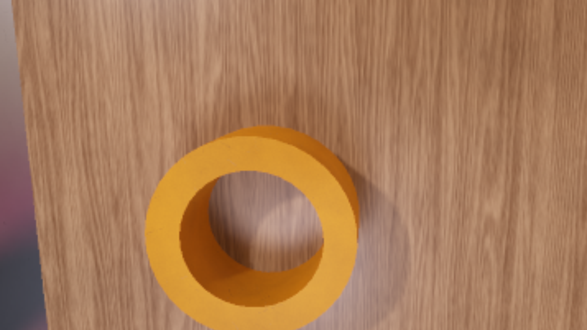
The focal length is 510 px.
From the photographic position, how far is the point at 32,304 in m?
0.36

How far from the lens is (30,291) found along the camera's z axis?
0.36m

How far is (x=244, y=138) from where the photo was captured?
0.27m

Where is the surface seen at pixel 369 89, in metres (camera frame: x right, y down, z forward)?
(0.046, -0.045, 0.299)

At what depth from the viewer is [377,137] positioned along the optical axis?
30.4 centimetres

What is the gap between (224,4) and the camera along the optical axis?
30.3 cm

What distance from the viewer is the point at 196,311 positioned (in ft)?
0.95

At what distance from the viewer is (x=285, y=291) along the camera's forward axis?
0.29 m

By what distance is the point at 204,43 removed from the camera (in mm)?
309

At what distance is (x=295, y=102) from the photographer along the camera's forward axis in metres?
0.31
